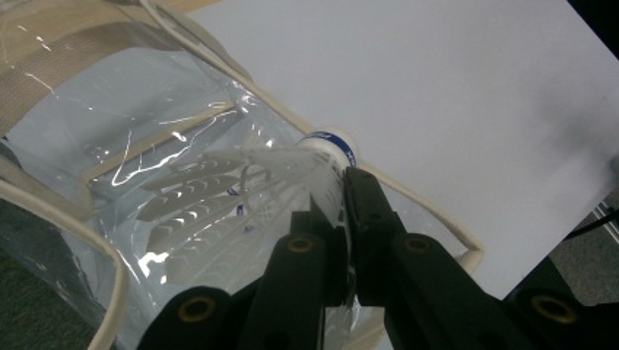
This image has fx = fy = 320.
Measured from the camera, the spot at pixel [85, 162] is 31 cm away.
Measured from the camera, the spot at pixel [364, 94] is 41 cm away.
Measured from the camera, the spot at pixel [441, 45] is 46 cm away.
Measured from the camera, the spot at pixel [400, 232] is 8 cm away.
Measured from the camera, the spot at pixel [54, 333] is 83 cm away.
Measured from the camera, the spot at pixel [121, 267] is 15 cm away.
